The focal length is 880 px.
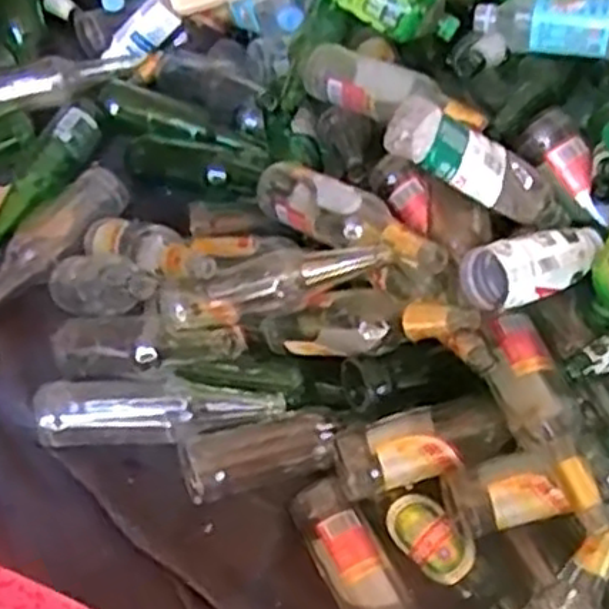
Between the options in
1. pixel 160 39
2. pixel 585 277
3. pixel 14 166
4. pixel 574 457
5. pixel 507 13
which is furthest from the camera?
pixel 160 39

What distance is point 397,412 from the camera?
905mm

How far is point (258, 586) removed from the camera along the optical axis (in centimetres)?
88.1

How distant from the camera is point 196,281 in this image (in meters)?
0.94

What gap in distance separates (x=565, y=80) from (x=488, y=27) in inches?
4.19

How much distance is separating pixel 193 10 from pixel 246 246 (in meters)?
0.45

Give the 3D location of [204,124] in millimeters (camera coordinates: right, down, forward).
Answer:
(-137, -247, 1210)

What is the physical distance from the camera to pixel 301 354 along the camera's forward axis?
955mm

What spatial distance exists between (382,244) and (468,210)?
0.10 m

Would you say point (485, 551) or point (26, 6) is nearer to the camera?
point (485, 551)

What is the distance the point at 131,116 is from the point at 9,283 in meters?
0.31

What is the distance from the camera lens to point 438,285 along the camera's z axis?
2.972 feet

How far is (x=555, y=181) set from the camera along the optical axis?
0.96m

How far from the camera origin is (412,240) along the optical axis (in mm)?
882

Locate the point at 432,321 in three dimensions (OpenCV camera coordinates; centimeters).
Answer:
(12.3, 1.7, 84.0)

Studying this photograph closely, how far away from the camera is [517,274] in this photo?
0.81m

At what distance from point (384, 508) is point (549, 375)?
0.22 m

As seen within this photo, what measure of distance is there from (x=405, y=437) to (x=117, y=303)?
13.09 inches

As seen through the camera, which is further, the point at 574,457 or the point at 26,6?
the point at 26,6

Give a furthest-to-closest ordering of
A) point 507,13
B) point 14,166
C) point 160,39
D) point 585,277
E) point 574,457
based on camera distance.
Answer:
point 160,39
point 14,166
point 507,13
point 585,277
point 574,457

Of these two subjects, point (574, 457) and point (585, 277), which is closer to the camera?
point (574, 457)

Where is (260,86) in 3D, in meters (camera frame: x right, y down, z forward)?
(-0.059, -0.292, 1.175)

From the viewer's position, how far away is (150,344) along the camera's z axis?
90.4 cm
